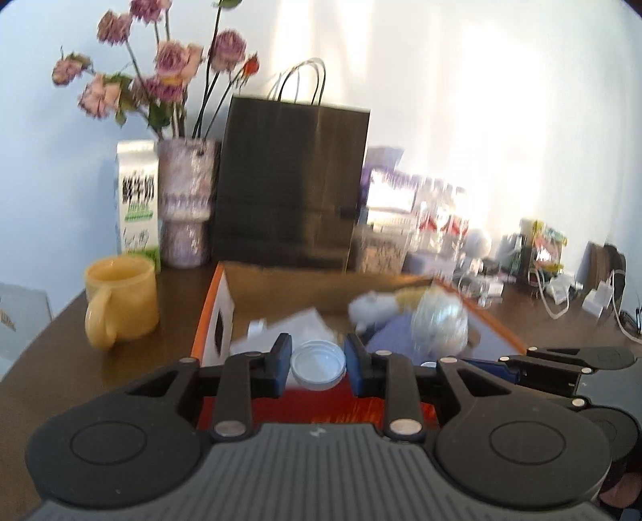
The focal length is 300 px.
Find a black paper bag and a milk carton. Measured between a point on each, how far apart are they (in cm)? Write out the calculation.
Black paper bag: at (293, 180), depth ≈ 51.4 cm
Milk carton: at (136, 200), depth ≈ 42.1 cm
Offset across the image ≈ 25.9 cm
Depth offset = 51.4 − 42.1 = 9.3 cm
Straight-line distance = √(offset across the image² + depth offset²) = √(25.9² + 9.3²) = 27.5 cm
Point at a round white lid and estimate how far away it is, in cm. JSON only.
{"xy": [318, 366], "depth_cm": 13.6}
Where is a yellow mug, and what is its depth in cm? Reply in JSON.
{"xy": [120, 300], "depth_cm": 27.7}
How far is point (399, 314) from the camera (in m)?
0.376
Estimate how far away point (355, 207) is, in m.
0.537
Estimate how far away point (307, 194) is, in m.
0.525
